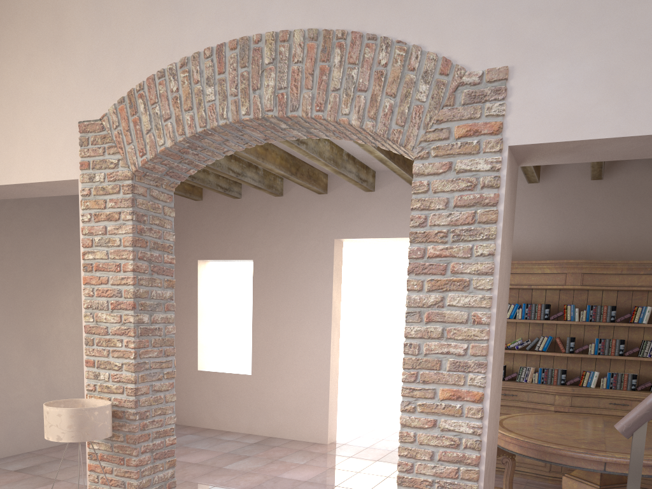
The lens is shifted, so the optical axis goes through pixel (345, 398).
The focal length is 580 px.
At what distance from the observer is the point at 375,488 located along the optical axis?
192 inches

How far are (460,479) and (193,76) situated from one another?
105 inches

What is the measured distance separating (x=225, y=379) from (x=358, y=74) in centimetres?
452

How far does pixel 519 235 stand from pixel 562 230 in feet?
1.23

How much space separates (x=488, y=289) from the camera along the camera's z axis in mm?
2748

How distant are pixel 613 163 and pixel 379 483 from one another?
3.46 metres

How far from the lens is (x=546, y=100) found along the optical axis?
2.56m

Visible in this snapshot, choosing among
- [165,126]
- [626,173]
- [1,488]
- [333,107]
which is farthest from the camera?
[626,173]

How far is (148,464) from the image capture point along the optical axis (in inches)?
152

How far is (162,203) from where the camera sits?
377 cm

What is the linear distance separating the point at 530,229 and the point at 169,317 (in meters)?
3.41

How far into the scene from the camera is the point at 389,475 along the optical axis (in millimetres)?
5297

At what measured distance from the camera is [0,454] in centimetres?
539

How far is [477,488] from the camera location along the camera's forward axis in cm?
288

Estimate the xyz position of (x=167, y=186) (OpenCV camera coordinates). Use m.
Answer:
(-1.17, -1.39, 3.78)

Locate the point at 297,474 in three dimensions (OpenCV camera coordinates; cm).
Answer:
(-43, 69, 521)

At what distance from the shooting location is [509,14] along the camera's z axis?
2.58m

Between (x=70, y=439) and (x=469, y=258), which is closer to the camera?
(x=469, y=258)

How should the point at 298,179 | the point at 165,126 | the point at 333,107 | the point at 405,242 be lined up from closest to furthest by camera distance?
the point at 333,107 < the point at 165,126 < the point at 298,179 < the point at 405,242

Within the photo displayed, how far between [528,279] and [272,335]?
287 cm

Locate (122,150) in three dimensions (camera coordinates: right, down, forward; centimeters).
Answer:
(-135, -150, 350)

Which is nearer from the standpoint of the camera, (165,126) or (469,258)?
(469,258)

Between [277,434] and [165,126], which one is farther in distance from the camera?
[277,434]
